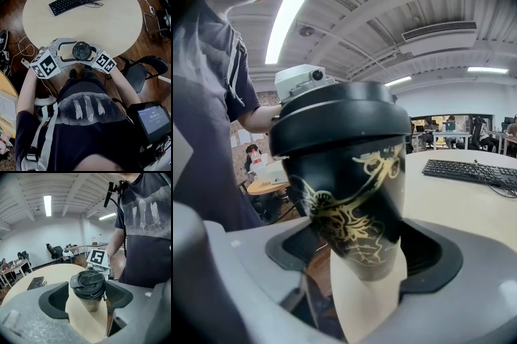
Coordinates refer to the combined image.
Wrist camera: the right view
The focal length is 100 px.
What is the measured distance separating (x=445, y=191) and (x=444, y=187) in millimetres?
19

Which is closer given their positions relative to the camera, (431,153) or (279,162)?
(431,153)

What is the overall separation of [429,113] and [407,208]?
4.53m

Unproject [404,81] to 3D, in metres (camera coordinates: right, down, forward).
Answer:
(2.052, -3.292, 2.490)

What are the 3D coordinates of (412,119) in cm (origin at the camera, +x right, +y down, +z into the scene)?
(268.0, -216.1, 325.9)

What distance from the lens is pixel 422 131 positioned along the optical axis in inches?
107.96

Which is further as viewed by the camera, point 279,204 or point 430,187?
point 279,204

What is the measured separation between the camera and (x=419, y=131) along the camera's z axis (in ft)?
9.05

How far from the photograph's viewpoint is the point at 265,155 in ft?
5.78

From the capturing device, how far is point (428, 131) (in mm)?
2630

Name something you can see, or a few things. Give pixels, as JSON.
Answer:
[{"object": "travel cup", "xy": [344, 195]}]

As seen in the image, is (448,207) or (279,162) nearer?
(448,207)

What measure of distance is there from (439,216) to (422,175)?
20.5cm

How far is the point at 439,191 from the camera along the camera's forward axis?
20.2cm

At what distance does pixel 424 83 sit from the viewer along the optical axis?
207.1 centimetres

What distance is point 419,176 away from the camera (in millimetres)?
306

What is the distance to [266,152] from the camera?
189.9 cm

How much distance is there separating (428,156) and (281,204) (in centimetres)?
249.8
